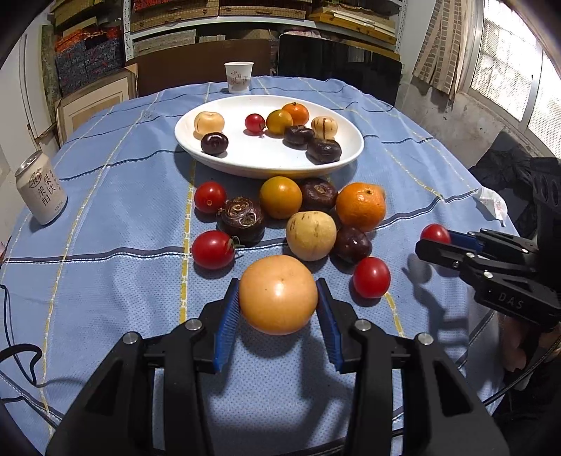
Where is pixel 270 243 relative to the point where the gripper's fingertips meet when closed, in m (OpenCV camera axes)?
(-0.005, -0.024, 0.051)

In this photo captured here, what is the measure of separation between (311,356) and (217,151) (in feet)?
0.74

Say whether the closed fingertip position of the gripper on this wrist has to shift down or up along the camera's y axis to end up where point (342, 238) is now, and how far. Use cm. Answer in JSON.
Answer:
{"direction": "up", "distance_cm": 2.9}

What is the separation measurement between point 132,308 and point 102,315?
0.104ft

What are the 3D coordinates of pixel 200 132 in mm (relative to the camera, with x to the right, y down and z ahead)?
(-104, -133, 258)

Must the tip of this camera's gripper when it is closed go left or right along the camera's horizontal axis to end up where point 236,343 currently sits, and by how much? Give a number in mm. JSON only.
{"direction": "left", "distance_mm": 26}

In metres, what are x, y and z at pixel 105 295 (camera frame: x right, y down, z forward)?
(-0.143, 0.053, 0.131)

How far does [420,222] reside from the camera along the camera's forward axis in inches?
8.39

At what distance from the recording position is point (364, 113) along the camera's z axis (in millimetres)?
408

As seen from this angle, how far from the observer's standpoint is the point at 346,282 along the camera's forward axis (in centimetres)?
16.2

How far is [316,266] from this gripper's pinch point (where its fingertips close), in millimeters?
52

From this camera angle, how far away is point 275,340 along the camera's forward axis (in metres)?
0.13

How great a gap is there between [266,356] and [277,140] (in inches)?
10.31

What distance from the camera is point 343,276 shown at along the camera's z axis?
6.50 inches

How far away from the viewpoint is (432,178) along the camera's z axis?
0.882ft

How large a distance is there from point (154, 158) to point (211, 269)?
0.650 feet

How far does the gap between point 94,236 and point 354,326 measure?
0.793 feet

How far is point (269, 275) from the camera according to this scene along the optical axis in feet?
0.34

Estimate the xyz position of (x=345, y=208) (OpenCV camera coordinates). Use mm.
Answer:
(59, -20, 181)

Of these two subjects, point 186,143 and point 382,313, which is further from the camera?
point 186,143

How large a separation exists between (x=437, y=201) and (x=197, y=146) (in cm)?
32.7

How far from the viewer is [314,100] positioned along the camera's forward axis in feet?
1.51

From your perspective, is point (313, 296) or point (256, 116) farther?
point (256, 116)

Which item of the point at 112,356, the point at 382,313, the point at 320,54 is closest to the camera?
the point at 112,356

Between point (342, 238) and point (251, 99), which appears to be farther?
point (251, 99)

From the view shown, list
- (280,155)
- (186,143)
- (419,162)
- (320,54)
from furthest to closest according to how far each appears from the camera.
(320,54)
(419,162)
(280,155)
(186,143)

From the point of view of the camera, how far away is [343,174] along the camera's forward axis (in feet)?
0.84
